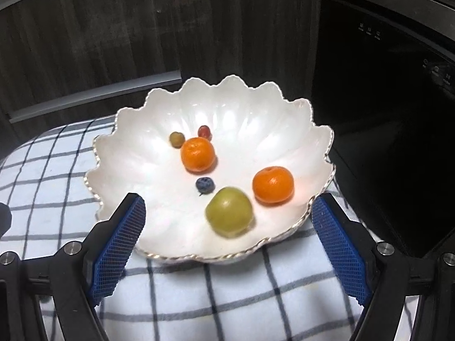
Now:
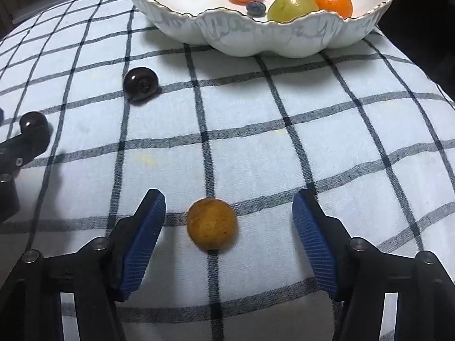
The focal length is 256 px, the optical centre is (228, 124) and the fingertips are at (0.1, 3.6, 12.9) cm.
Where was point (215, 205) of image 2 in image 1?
out of view
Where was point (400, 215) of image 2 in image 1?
out of view
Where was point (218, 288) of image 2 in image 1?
out of view
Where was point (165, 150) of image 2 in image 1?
[128, 325]
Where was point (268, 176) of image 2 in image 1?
out of view
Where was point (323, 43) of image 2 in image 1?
[251, 252]
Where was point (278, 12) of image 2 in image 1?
[213, 215]
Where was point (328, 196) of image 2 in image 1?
out of view
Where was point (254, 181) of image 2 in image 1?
out of view
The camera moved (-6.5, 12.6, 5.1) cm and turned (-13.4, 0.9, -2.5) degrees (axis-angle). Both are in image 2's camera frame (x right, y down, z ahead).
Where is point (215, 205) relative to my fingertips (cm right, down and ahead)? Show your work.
Match in image 1: out of view, so can't triangulate
Depth: about 12.0 cm
Right of the camera = (x - centre x) * depth / focal length = (215 - 228) * 12.0 / 256 = -0.6 cm
Down from the camera = (y - centre y) * depth / focal length = (205 - 124) * 12.0 / 256 = 3.8 cm
From the fingertips = (right, down, depth) - fingertips = (-0.6, 3.8, 12.0) - (0.1, 3.6, 12.9) = (-0.7, 0.2, -0.9) cm
Between the fingers? yes
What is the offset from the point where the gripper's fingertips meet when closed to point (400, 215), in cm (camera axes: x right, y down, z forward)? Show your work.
Match in image 1: out of view, so can't triangulate
Depth: about 12.5 cm
Right of the camera: about 10.6 cm
Down from the camera: about 5.6 cm
From the fingertips = (right, down, depth) - fingertips = (10.6, 5.6, 12.5) - (0.1, 3.6, 12.9) = (10.5, 2.0, -0.4) cm
Between the fingers? no
